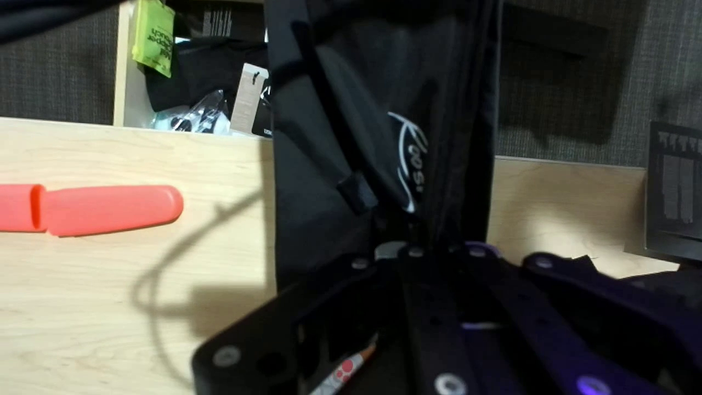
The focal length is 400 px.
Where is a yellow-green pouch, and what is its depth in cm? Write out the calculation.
Pixel: (152, 51)
Endpoints: (134, 36), (173, 39)
Span in the image = sqrt((173 - 134)^2 + (39 - 36)^2) = 39 px
Physical span ≈ 4.9 cm
Depth = focal length * physical span / span in the image = 400 * 4.9 / 39 = 50.3 cm
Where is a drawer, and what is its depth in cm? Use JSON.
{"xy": [132, 106], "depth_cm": 50.8}
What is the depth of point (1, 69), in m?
1.08
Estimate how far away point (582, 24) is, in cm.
106.0
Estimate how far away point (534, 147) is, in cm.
114.3
